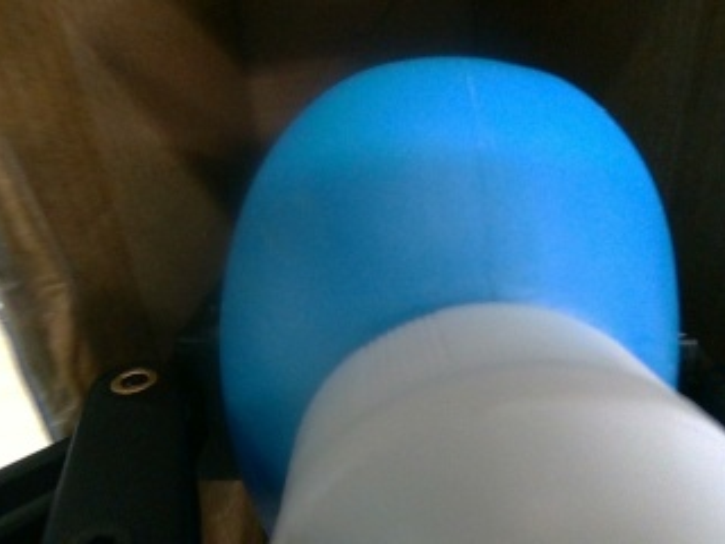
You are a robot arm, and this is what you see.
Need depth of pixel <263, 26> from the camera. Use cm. Around 18.6cm
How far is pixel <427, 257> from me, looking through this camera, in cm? Around 7.7cm
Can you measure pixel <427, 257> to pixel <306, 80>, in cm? Around 14.3cm
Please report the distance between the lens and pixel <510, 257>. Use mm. Around 76mm
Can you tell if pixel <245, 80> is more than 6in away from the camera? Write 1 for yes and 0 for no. 1
